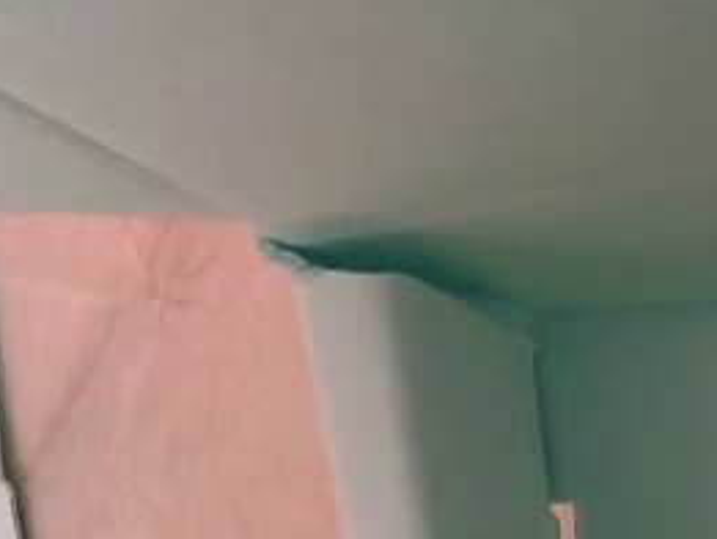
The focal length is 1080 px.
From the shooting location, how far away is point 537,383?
3.77 inches

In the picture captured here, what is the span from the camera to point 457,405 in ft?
0.24

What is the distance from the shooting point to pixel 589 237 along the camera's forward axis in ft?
0.25

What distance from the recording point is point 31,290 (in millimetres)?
182

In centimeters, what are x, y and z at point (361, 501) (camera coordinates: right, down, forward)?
(0.0, 1.4, 6.6)

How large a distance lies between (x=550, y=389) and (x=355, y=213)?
0.105 ft

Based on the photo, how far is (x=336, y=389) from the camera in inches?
2.62

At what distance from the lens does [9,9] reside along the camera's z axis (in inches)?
2.16

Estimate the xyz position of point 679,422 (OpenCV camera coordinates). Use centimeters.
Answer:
(2.8, 1.3, 9.0)

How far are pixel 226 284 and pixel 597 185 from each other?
8.8 centimetres

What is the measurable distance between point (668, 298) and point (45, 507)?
119mm

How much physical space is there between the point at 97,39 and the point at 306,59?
0.01 meters

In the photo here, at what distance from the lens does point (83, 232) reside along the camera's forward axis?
17.3 centimetres

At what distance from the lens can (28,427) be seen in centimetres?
17.9

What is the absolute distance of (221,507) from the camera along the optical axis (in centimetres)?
14.5

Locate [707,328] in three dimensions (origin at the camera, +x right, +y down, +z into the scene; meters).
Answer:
(0.030, 0.005, 0.088)

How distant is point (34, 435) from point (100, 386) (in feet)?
0.06

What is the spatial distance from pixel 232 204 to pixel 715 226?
3.2 centimetres
